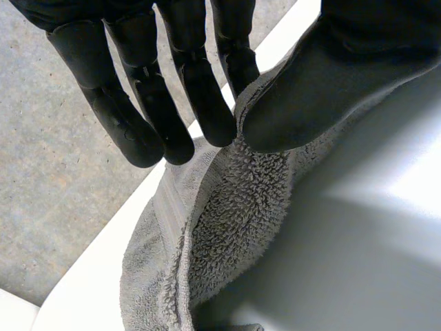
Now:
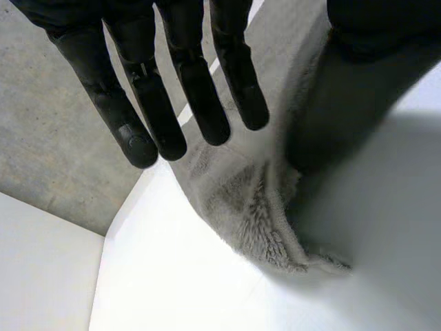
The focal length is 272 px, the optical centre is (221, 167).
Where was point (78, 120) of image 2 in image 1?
[35, 188]
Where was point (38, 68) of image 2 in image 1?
[7, 140]
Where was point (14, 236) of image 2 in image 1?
out of view
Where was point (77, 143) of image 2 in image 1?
[30, 210]
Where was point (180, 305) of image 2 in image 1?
out of view
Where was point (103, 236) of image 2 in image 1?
[39, 306]
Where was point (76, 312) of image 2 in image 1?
out of view
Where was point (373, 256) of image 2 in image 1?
out of view
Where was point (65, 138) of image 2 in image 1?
[18, 205]
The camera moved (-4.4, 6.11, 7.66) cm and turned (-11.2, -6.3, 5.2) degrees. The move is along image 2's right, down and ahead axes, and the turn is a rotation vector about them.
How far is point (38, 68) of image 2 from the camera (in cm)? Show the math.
Match in image 1: (7, 140)
Lens distortion: small
Without the rotation = (7, 140) rotated by (11.2, 6.3, -5.2) degrees = (42, 107)
Parallax in y = 107 - 68 = 39 px
Pixels from centre = 107 - 167 = -60 px
Depth = (focal length · move down - pixels from centre · move ahead) / parallax = (272 · 6.11 - (-60) · 7.66) / 39 = (1661.92 - (-459.6)) / 39 = 2121.52 / 39 = 54.4 cm
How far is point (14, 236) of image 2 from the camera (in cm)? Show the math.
Match in image 1: out of view, so can't triangulate
Depth ≈ 45.8 cm
